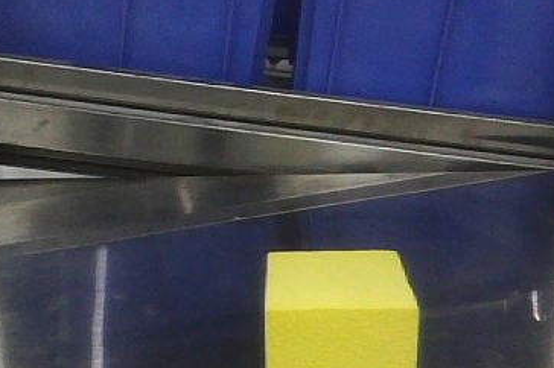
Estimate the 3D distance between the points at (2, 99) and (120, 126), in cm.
11.7
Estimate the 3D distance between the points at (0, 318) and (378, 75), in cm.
45.4
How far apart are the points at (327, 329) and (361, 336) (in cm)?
1.3
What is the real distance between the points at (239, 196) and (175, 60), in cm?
16.3
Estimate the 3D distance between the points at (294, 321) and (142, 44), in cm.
52.9
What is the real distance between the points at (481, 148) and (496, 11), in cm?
12.7
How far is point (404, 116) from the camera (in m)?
0.70
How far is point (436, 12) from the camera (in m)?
0.70
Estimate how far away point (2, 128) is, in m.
0.67
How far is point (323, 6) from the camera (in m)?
0.70
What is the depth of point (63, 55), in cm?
73.4
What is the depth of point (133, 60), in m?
0.74
